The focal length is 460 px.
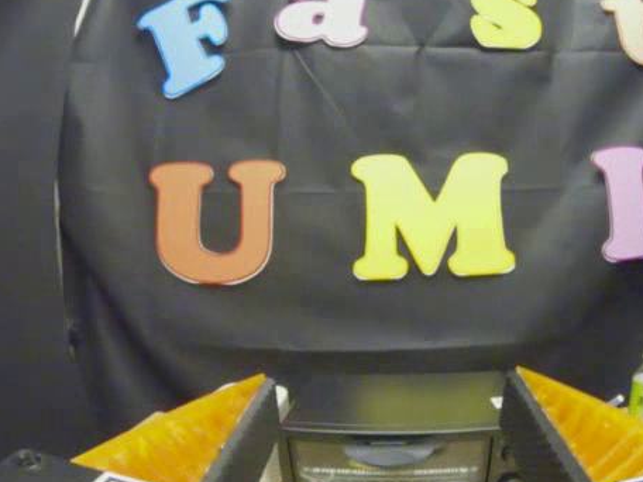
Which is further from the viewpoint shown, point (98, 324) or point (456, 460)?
point (98, 324)

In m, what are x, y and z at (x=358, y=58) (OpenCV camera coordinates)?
(0.078, -0.497, 0.998)

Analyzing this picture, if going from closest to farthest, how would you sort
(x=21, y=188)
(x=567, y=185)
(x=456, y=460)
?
(x=456, y=460) < (x=21, y=188) < (x=567, y=185)

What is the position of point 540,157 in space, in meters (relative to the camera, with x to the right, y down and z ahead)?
(0.503, -0.218, 0.944)

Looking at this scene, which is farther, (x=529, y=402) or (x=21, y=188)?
(x=21, y=188)

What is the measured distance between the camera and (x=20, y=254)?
2.692 ft

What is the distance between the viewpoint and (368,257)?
3.165 ft

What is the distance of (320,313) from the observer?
37.58 inches

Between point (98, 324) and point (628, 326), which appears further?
point (98, 324)

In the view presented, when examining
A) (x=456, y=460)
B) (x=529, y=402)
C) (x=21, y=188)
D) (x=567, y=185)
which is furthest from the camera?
(x=567, y=185)

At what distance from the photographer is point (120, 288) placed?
0.98m

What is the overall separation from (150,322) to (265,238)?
0.35m

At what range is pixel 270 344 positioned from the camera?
3.120 ft

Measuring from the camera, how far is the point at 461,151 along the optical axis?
97.5 cm

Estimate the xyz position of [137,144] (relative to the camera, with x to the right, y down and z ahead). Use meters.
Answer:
(-0.451, -0.252, 1.008)

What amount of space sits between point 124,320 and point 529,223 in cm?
96.5

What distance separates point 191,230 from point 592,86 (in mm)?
1043

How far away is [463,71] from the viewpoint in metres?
0.97

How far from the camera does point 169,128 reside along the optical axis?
101.0cm

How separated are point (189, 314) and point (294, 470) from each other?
52.2 cm

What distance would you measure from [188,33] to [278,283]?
0.75m

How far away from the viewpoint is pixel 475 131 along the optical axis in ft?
3.19

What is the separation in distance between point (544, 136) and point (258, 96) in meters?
0.69
